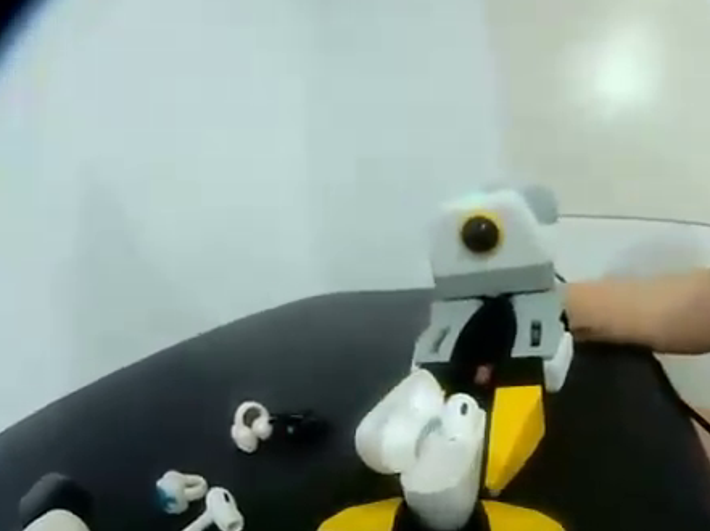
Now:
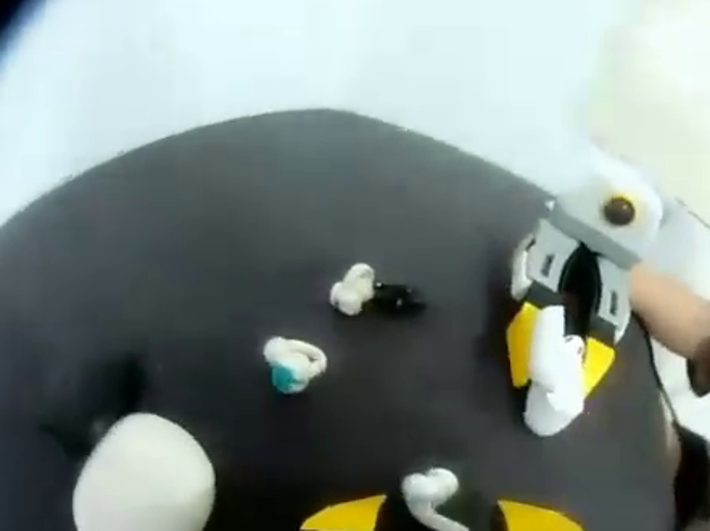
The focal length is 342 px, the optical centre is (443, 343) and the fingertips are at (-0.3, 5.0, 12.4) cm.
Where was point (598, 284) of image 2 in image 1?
[513, 326]
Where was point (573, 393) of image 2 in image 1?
[451, 462]
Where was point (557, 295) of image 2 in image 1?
[449, 363]
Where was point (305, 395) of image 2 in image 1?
[186, 515]
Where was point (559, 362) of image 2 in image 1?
[401, 433]
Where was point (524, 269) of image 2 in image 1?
[415, 359]
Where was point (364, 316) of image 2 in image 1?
[266, 450]
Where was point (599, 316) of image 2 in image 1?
[512, 356]
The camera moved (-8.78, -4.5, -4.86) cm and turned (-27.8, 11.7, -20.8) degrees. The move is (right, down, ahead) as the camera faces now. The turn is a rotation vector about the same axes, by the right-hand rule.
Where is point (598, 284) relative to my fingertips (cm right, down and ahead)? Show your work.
Match in image 1: (513, 326)
Lens distortion: too large to triangulate
Estimated depth: about 22.7 cm
Right of the camera: about 11.2 cm
Down from the camera: about -4.3 cm
Offset = (right, down, depth) - fingertips = (11.2, -4.3, 22.7) - (-0.3, 5.0, 12.4) = (11.5, -9.3, 10.3) cm
Would closing now pinch that exact spot? no
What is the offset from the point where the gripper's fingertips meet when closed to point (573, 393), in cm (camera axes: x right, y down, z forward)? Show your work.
Match in image 1: (451, 462)
Lens distortion: small
With the camera's turn undone = (451, 462) rotated by (27.8, -11.7, 20.8) degrees = (370, 277)
Shift in x = 370 - 573 = -203 px
Pixels from centre = 370 - 443 = -73 px
Depth = (focal length * move right - pixels from centre * move ahead) / shift = (342 * (-8.78) - (-73) * (-4.86)) / (-203) = (-3002.76 - 354.78) / (-203) = -3357.54 / (-203) = 16.5 cm
Right of the camera: about 6.7 cm
Down from the camera: about 2.6 cm
Offset = (right, down, depth) - fingertips = (6.7, 2.6, 16.5) - (-0.3, 5.0, 12.4) = (7.0, -2.4, 4.1) cm
Would closing now pinch that exact spot? no
